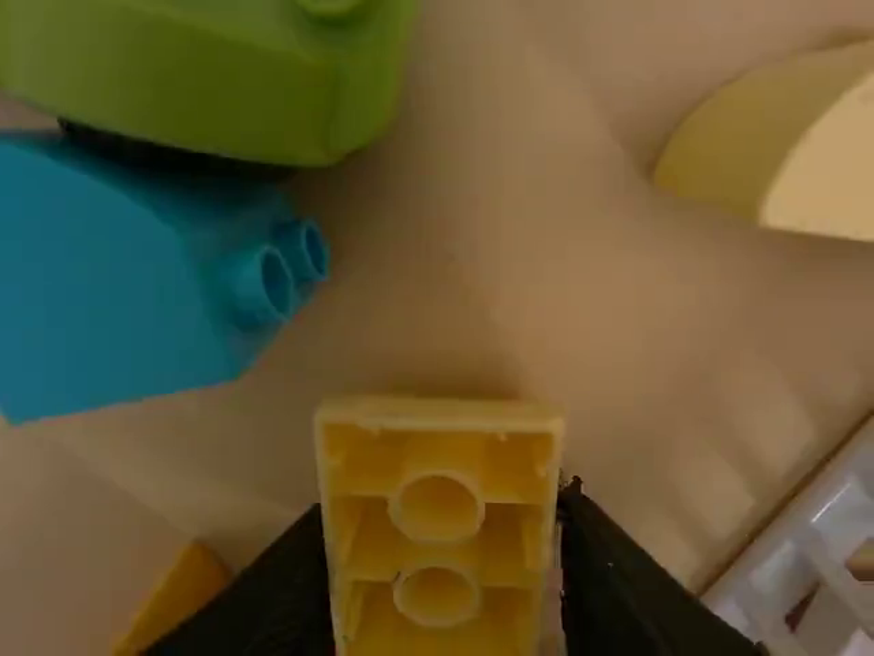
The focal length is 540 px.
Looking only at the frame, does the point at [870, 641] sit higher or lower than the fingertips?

lower

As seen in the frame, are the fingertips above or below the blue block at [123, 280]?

below

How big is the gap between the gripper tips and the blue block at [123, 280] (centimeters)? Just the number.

6.6

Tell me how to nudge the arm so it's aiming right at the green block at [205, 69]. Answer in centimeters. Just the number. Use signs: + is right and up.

(-2.3, 7.3)

